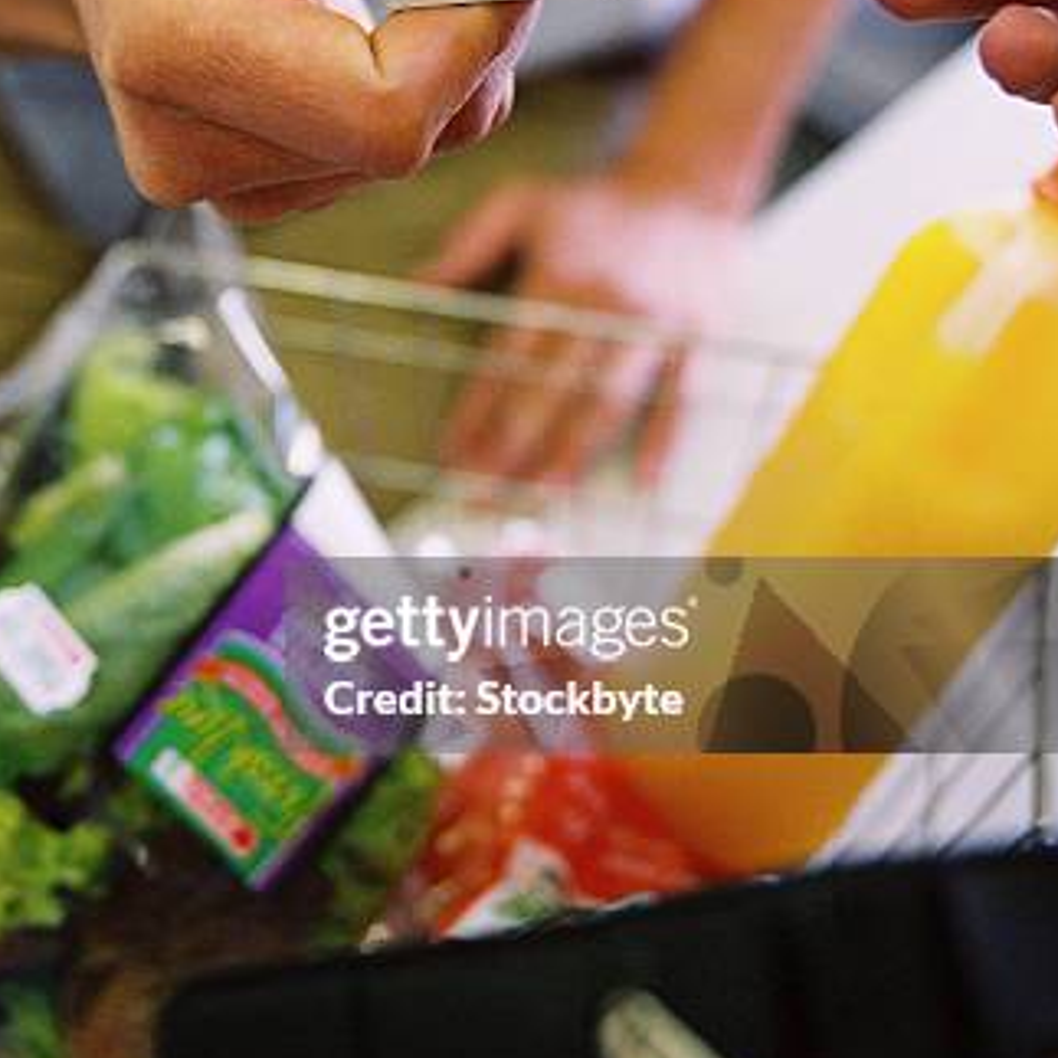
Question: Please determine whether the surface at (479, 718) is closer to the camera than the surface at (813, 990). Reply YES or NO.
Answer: NO

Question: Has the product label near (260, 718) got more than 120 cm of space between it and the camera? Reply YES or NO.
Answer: NO

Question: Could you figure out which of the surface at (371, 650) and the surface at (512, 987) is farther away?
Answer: the surface at (371, 650)

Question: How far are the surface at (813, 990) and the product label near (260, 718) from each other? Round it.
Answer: 14 cm

